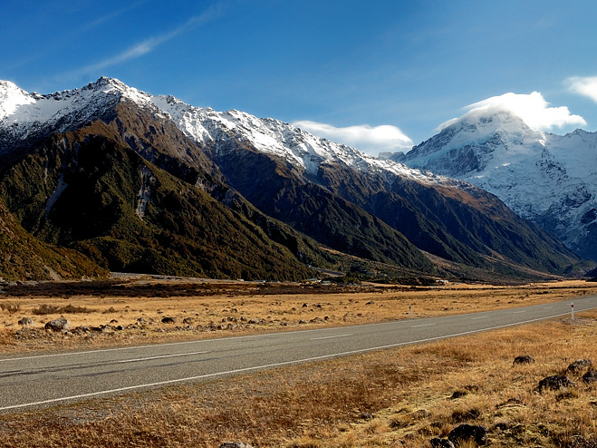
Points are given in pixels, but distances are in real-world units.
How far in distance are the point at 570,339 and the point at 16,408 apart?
2283 centimetres

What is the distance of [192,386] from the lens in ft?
45.2

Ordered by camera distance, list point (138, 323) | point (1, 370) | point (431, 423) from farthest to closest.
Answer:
point (138, 323) → point (1, 370) → point (431, 423)

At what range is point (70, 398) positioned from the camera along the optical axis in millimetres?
12486

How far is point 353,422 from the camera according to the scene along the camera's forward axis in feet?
34.2

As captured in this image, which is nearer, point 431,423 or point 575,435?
point 575,435

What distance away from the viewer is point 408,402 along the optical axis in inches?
474

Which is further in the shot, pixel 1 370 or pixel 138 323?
pixel 138 323

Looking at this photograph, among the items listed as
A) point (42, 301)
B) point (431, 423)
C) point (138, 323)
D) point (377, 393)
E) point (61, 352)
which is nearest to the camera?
point (431, 423)

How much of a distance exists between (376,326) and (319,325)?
4.83 meters

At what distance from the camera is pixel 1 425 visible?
10.3m

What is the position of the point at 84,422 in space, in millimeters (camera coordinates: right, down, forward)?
(-4660, 4332, 10454)

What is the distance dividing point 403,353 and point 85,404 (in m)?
12.4

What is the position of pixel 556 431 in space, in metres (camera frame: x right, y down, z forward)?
(4.72, 3.78, 8.44)

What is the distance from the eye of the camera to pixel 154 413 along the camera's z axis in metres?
10.9

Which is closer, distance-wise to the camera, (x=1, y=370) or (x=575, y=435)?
(x=575, y=435)

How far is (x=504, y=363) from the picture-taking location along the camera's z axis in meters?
16.4

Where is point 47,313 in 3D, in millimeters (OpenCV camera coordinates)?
(-24636, 8807, 46726)

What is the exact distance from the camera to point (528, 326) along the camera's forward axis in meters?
29.4

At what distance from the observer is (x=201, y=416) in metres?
10.8

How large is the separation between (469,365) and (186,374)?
9881 mm

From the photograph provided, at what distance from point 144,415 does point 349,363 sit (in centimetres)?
852

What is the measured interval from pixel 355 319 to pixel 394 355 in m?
21.6
